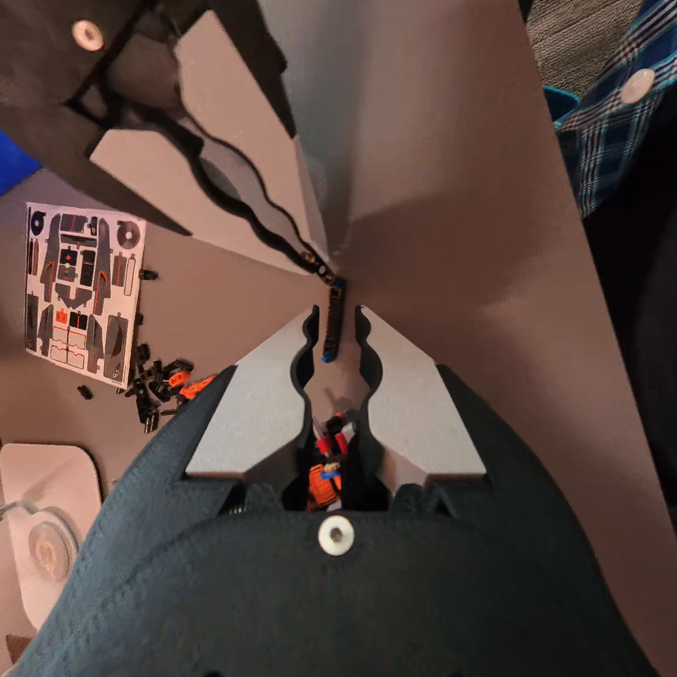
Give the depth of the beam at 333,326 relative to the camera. 18.3 cm
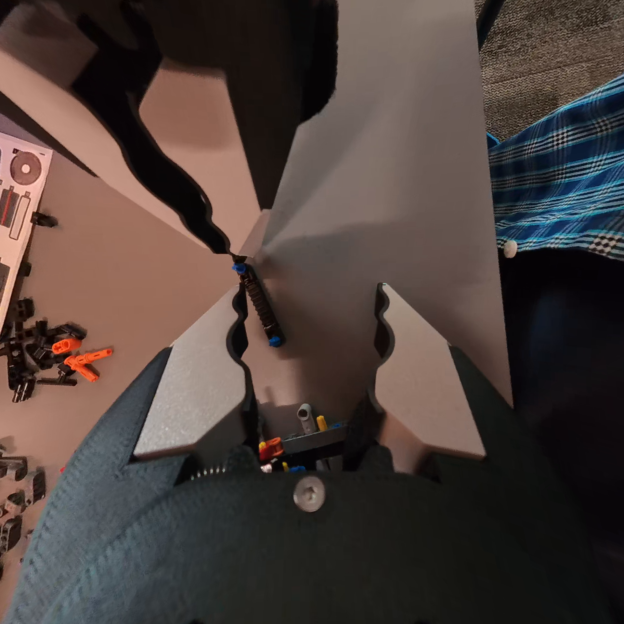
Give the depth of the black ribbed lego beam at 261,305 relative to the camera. 16.0 cm
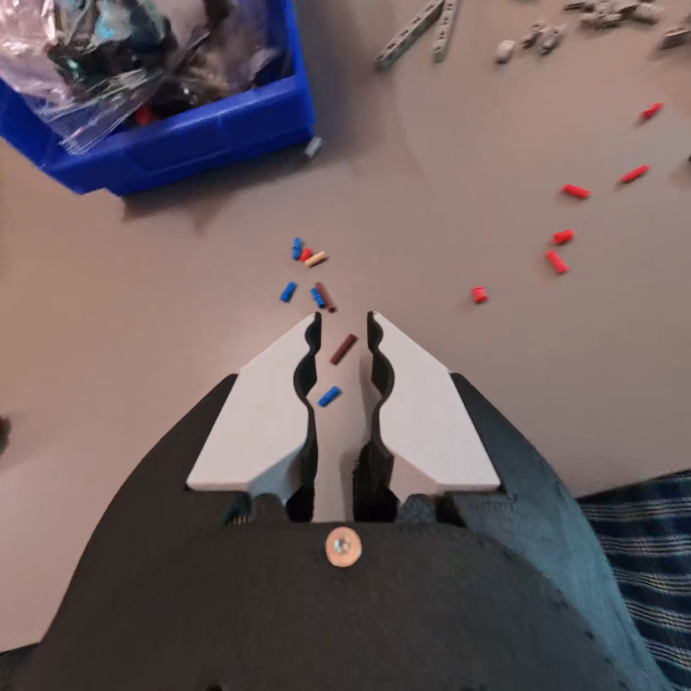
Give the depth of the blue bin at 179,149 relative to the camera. 21.4 cm
